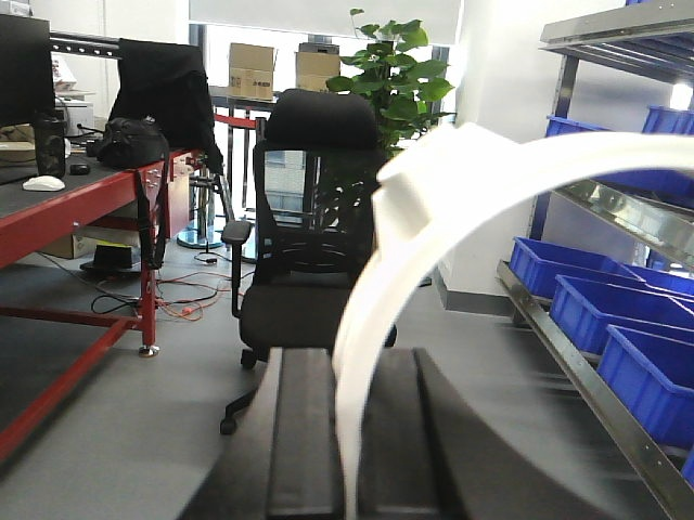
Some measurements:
<question>Looking at a transparency of this image from its reverse side, is the monitor to the left or right?</question>
<answer>right</answer>
<question>Which image half, right or left, should the arm drop a lid in so it shares a side with the monitor?</question>
<answer>left</answer>
